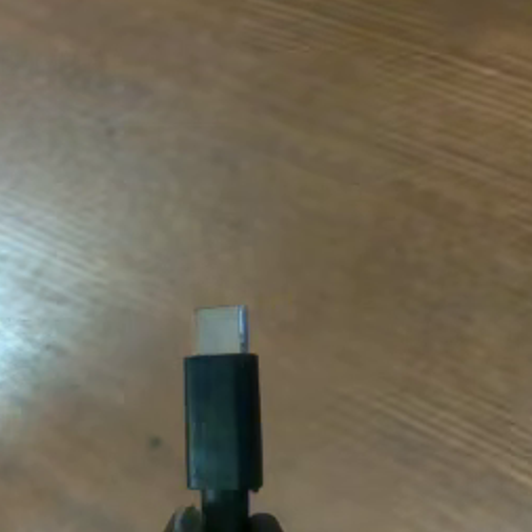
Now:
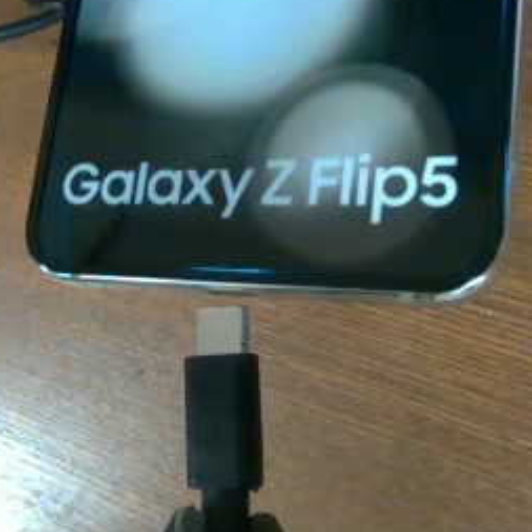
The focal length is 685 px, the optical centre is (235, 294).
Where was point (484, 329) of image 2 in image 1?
[483, 90]
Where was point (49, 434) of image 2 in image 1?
[13, 197]
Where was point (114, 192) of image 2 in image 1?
moved
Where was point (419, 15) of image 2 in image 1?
moved
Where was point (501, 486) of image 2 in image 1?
[478, 253]
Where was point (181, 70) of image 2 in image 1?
out of view
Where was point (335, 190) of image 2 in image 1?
out of view
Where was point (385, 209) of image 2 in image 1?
out of view
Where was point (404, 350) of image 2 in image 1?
[394, 111]
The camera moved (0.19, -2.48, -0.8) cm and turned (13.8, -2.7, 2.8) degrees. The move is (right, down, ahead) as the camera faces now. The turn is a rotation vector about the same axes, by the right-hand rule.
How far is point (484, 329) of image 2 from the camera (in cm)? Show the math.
In image 1: (483, 90)
Lens distortion: small
Corrected for the turn = (483, 90) rotated by (-13.8, 2.7, -2.8) degrees = (503, 246)
Disparity in y = 246 - 329 = -83 px
Pixels from centre = 246 - 294 = -48 px
Depth = (focal length × move down - pixels from centre × move ahead) / disparity = (685 × (-2.48) - (-48) × (-0.8)) / (-83) = (-1698.8 - 38.4) / (-83) = -1737.2 / (-83) = 20.9 cm
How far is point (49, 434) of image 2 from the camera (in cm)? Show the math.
In image 1: (13, 197)
Lens distortion: small
Corrected for the turn = (13, 197) rotated by (-13.8, 2.7, -2.8) degrees = (49, 373)
Disparity in y = 373 - 434 = -61 px
Pixels from centre = 373 - 294 = 79 px
Depth = (focal length × move down - pixels from centre × move ahead) / disparity = (685 × (-2.48) - 79 × (-0.8)) / (-61) = (-1698.8 - (-63.2)) / (-61) = -1635.6 / (-61) = 26.8 cm
